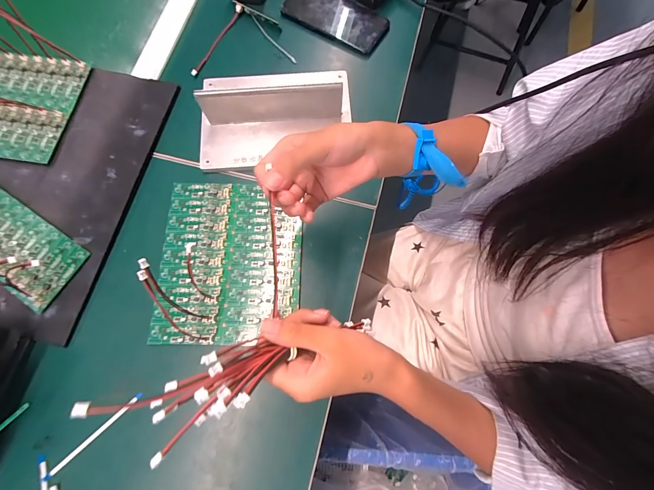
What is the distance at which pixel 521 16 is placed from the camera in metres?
1.206

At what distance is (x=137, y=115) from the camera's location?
414 mm

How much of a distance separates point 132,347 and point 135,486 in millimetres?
137

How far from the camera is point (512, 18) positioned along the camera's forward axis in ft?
3.998

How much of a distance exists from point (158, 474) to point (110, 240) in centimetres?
26.3

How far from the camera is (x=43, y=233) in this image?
0.370 metres

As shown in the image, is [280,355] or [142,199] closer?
[280,355]

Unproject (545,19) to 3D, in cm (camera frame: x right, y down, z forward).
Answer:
(85.3, -88.0, 118.9)

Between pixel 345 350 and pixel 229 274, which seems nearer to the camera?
pixel 345 350

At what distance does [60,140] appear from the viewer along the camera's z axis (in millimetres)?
409

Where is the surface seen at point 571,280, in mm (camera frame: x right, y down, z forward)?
(195, 28, 243)

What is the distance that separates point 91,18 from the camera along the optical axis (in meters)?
0.854

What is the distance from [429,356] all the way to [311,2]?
1.820ft

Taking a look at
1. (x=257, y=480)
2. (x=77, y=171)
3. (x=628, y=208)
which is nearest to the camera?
(x=628, y=208)

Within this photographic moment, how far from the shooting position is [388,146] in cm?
28.1

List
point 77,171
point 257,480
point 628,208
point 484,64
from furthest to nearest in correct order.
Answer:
point 484,64
point 77,171
point 257,480
point 628,208

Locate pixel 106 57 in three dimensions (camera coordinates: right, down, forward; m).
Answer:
(-0.679, -0.578, 0.938)

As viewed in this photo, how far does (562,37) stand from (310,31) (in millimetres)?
1457

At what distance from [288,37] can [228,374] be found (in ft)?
1.528

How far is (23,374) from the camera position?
335 millimetres

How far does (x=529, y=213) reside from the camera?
24.4 centimetres

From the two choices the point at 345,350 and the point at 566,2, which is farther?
the point at 566,2

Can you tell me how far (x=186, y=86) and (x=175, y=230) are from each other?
0.726 feet
